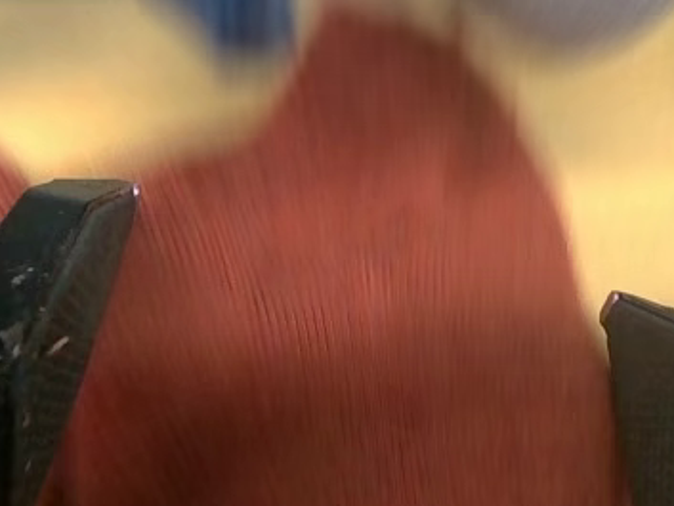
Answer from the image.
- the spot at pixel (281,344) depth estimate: 3.9 inches
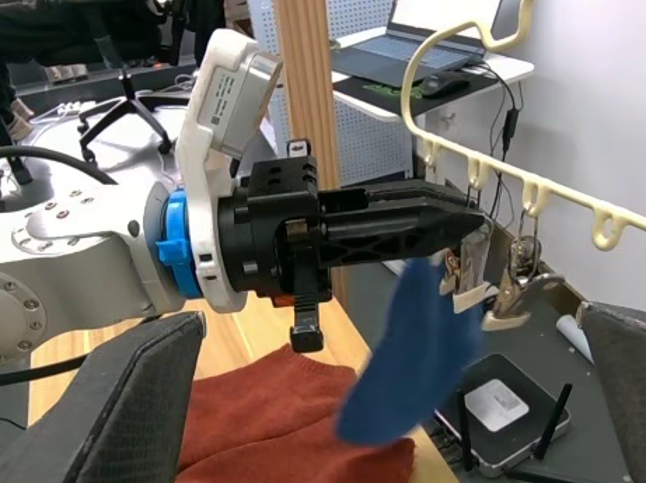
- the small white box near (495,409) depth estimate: 43.1 inches
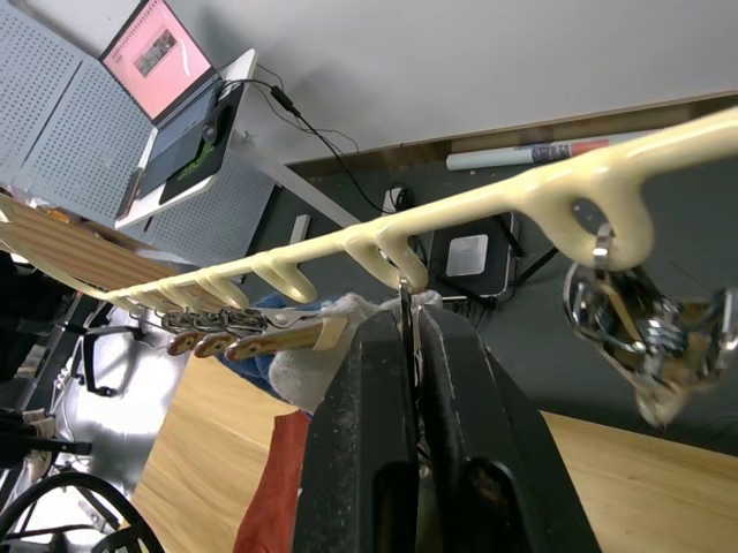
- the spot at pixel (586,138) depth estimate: 41.1 inches
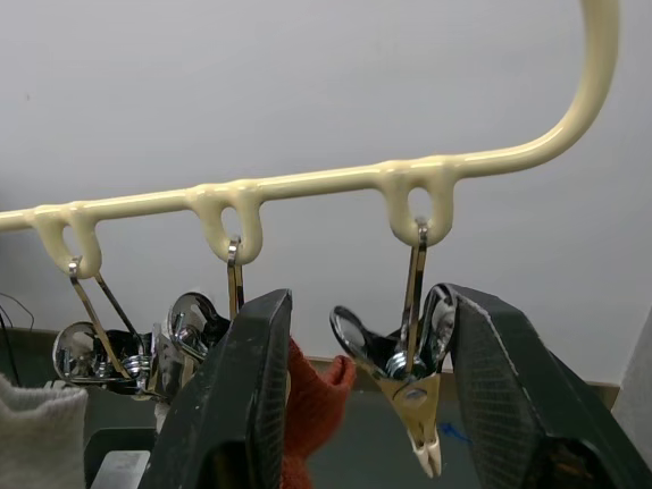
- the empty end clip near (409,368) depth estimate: 4.3 inches
